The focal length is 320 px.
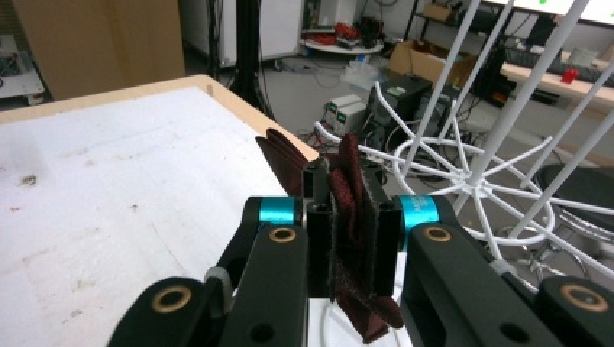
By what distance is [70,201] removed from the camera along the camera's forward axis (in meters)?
0.411

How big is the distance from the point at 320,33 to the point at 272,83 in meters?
0.881

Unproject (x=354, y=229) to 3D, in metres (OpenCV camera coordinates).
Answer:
(0.014, 0.016, 0.092)

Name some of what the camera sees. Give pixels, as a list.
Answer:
- folded band (352, 239)

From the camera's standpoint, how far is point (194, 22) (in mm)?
2290

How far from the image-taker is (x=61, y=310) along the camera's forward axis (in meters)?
0.305

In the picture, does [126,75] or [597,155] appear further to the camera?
[126,75]

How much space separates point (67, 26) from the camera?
1.603 metres

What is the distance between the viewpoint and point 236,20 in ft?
4.690

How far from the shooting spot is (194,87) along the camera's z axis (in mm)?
714

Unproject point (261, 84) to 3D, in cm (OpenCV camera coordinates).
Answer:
(-22.9, -44.6, 158.6)

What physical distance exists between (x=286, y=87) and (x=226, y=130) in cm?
188.8

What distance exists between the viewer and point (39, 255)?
1.138ft

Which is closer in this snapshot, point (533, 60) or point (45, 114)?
point (45, 114)

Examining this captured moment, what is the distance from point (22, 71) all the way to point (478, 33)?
3.234m

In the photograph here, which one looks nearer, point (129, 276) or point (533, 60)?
point (129, 276)

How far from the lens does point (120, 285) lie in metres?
0.330

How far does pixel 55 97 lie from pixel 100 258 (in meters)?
1.889
